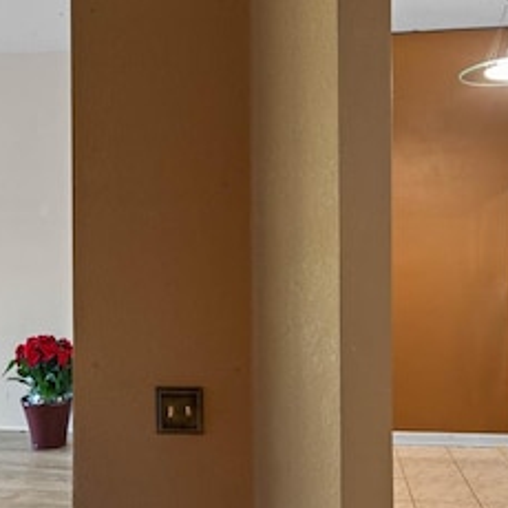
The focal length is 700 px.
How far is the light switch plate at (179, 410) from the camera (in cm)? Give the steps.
Edges: (155, 410), (204, 410)
Physical size: about 11.4 cm
Size in pixels = 204 - 155 = 49 px
Depth = focal length * physical size / size in pixels = 700 * 11.4 / 49 = 162.9 cm
